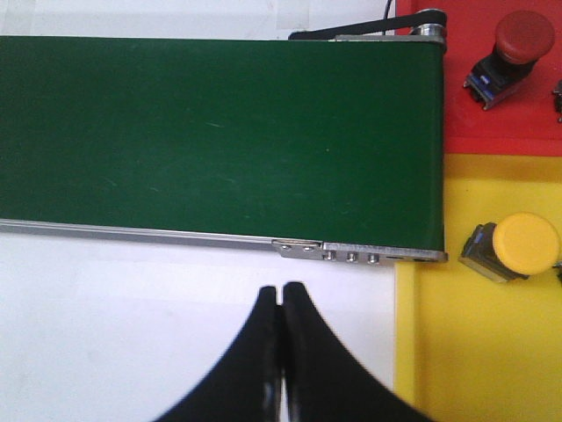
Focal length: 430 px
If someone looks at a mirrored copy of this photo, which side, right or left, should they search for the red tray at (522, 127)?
Left.
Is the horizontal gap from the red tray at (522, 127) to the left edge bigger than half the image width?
Yes.
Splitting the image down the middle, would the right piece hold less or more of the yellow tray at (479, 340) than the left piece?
More.
